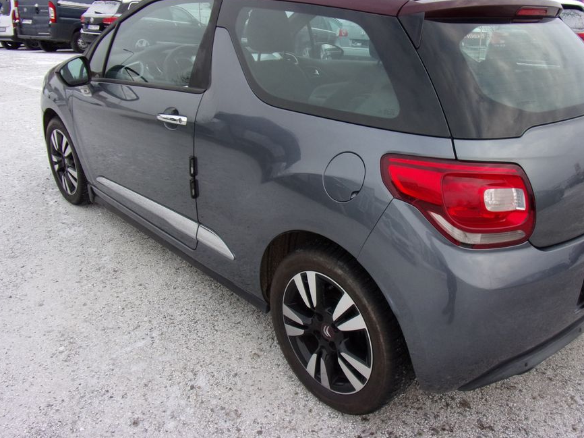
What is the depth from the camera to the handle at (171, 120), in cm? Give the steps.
Edge pixels: (156, 117), (187, 121)
Real size across the line of sight: about 12.5 cm
Size in pixels = sqrt((187 - 156)^2 + (121 - 117)^2) = 31 px
Focal length: about 480 px
Depth = focal length * real size / size in pixels = 480 * 12.5 / 31 = 193.5 cm
